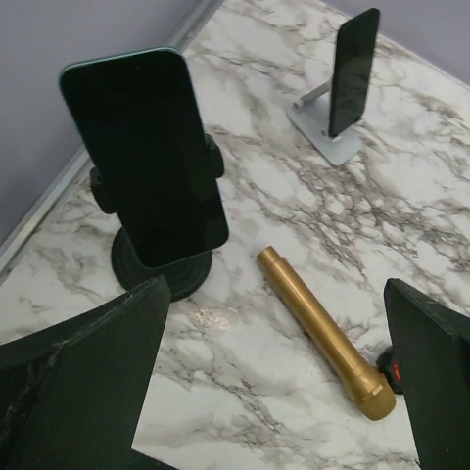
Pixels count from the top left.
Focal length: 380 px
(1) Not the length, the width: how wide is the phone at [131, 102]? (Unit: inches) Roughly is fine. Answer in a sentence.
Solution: Edge to edge, the phone at [131, 102] spans 3 inches.
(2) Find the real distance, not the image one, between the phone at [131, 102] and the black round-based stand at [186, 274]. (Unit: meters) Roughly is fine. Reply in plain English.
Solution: Straight-line distance, the phone at [131, 102] to the black round-based stand at [186, 274]: 0.25 meters.
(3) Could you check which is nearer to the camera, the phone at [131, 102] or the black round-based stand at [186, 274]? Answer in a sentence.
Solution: Comparing the phone at [131, 102] and the black round-based stand at [186, 274], the smaller distance from the camera belongs to the phone.
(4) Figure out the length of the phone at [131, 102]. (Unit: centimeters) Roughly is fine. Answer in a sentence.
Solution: In the real world, the longest dimension of the phone at [131, 102] is about 14 centimeters.
